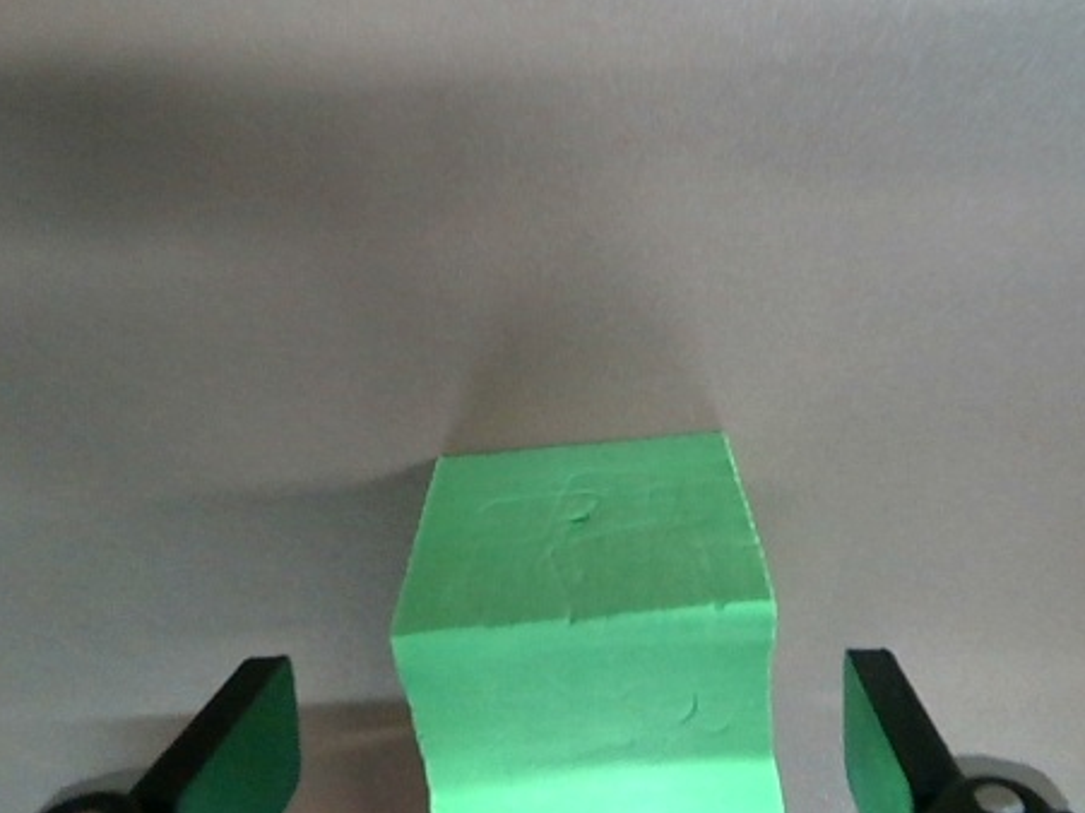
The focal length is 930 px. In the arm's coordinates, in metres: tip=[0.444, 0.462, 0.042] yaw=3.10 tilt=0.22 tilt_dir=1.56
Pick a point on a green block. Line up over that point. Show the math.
Green block: pixel (593, 653)
Going straight down, the gripper lands at: (572, 669)
Error right in the picture ≈ 0.004 m
Error up in the picture ≈ 0.015 m
Picture right, in the arm's axes = (cos(yaw), sin(yaw)) = (cos(3.10), sin(3.10)) = (-0.999, 0.042)
Picture up, in the arm's axes = (-sin(yaw), cos(yaw)) = (-0.042, -0.999)
Move = error right · picture right + error up · picture up = 0.004 · (-0.999, 0.042) + 0.015 · (-0.042, -0.999) = (-0.005, -0.015) m
Target = tip + move = (0.444, 0.462) + (-0.005, -0.015) = (0.439, 0.447) m
Distance to move = √((-0.005)² + (-0.015)²) = 0.016 m
Already lined up (within 0.02 m)? 0.016 < 0.02, so yes
